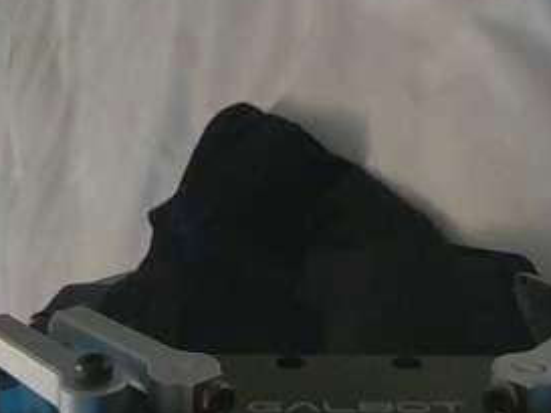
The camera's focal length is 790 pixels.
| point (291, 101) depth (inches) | 16.3 |
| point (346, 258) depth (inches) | 12.5 |
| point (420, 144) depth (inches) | 12.8 |
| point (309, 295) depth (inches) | 12.6 |
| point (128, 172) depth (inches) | 20.8 |
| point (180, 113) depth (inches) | 19.9 |
